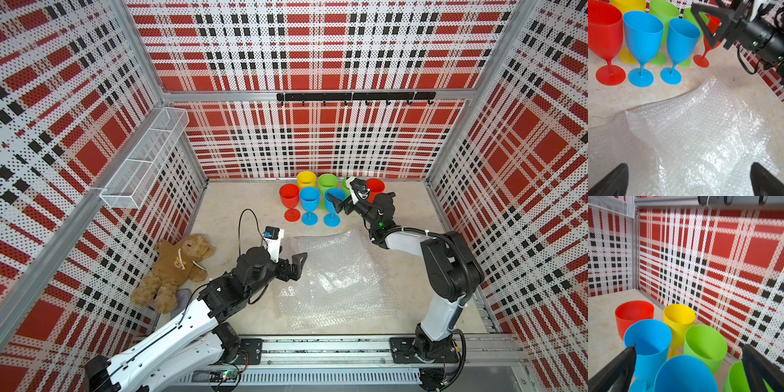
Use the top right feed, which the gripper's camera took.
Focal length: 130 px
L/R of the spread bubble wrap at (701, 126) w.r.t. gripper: Right
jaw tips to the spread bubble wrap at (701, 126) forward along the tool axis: 22.4 cm
